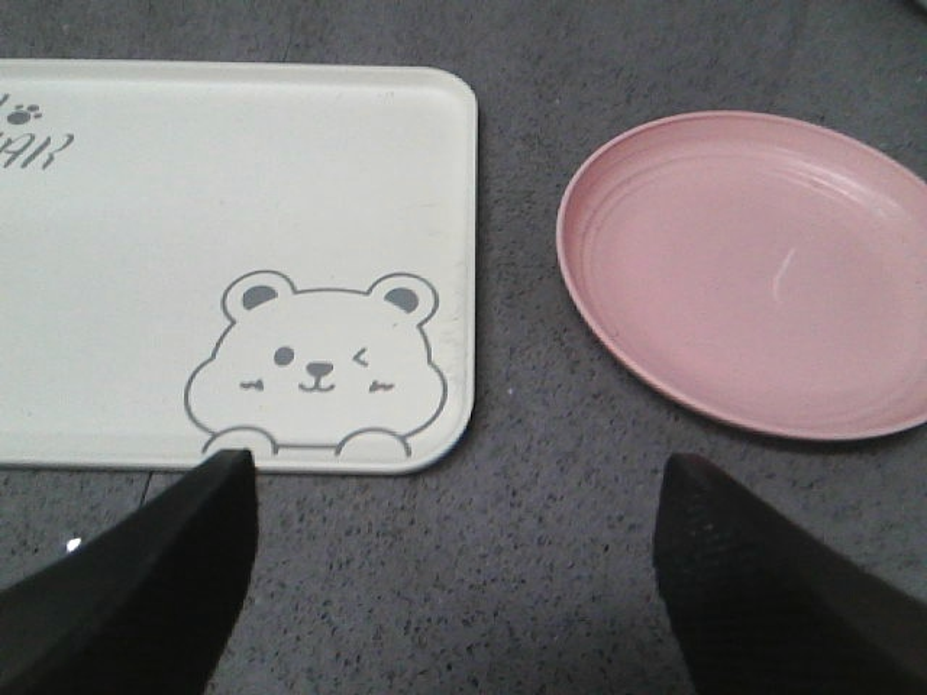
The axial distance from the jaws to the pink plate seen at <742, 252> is 24.9 cm.
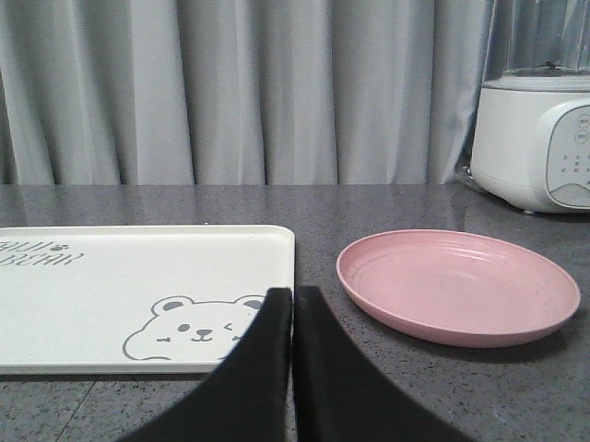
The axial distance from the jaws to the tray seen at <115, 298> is 25.3 cm.
